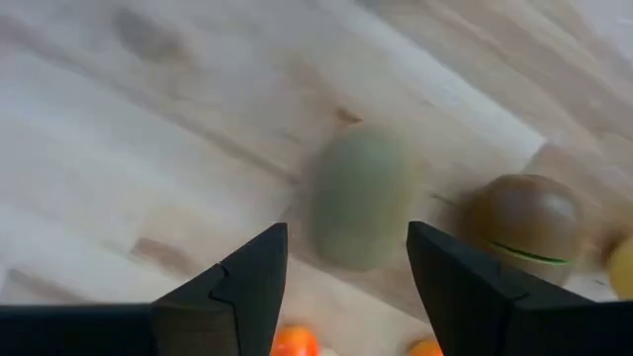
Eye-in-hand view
- To put the olive-green oval fruit @ <360, 195> on the opposite side of the brown oval fruit @ <525, 220> in the camera's view, should it be moved right or left?
- Right.
- Shove the olive-green oval fruit @ <360, 195> away from the brown oval fruit @ <525, 220>: does it go left or right in this picture?
- Left.
